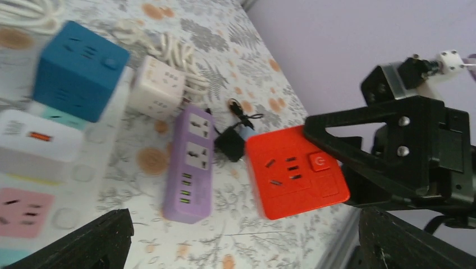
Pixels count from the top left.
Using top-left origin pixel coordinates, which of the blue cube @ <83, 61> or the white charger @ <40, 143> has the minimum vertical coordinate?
the blue cube
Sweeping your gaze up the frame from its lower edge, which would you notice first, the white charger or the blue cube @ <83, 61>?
the white charger
